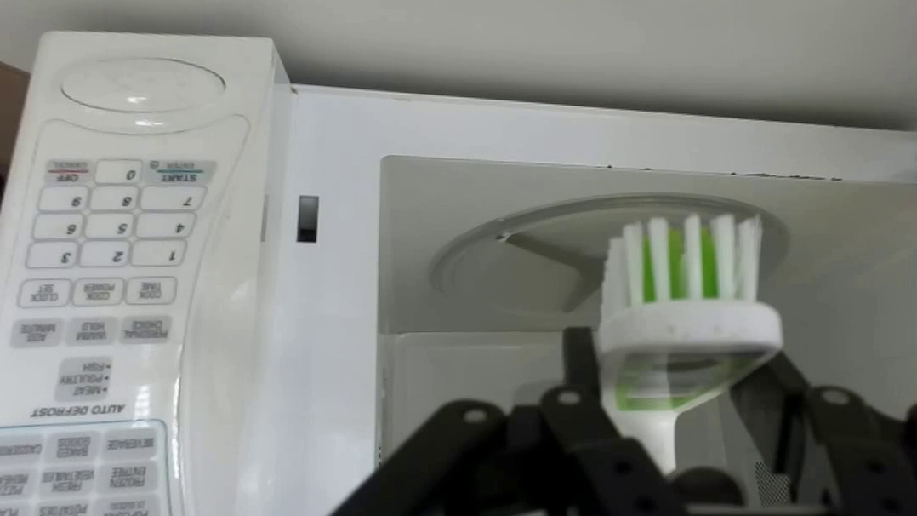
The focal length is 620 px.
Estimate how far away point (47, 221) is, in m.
0.24
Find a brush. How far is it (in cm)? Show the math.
Location: (692, 325)
Endpoints: (596, 353), (782, 328)
Apparent size = √((782 − 596)² + (353 − 328)²) = 188 px
True size ≈ 4.3 cm
Depth = focal length × true size ÷ apparent size = 620 × 4.3 ÷ 188 = 14.2 cm
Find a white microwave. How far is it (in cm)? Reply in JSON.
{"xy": [510, 126], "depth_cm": 34.2}
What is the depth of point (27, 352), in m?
0.23
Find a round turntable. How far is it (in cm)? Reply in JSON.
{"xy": [611, 215], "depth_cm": 40.0}
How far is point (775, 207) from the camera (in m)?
0.41
